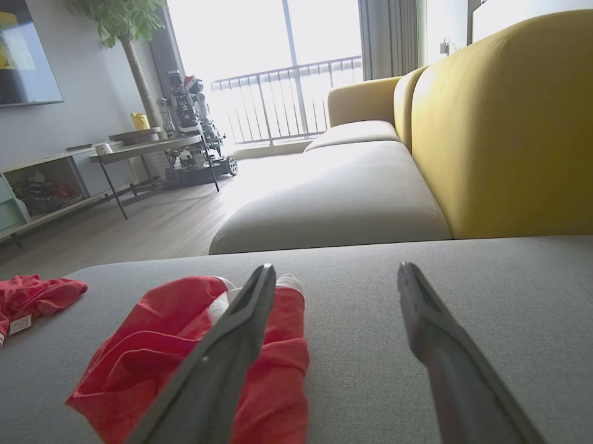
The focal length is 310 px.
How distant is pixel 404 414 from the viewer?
0.203 metres

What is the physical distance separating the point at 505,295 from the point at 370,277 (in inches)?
5.96

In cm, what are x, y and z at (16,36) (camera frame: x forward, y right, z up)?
(241.8, -202.4, 134.6)

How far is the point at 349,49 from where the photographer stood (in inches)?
144.39

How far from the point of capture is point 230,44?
3996 mm

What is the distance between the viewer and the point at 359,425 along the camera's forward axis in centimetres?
20.4

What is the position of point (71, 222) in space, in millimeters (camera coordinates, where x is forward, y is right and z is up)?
(2574, -1761, -13)

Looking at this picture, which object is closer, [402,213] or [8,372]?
[8,372]

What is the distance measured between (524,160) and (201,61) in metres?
4.416

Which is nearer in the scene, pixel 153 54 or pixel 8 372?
pixel 8 372

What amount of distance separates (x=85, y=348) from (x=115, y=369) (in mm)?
204

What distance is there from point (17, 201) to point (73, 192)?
1.557ft

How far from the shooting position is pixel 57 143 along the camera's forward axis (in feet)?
8.981

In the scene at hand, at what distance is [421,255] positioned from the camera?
1.354 feet

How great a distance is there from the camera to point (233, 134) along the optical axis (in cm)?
438.4

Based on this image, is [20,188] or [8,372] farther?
[20,188]

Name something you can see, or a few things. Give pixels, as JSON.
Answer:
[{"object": "table", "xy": [139, 148]}]

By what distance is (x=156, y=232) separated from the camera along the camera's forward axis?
6.494ft
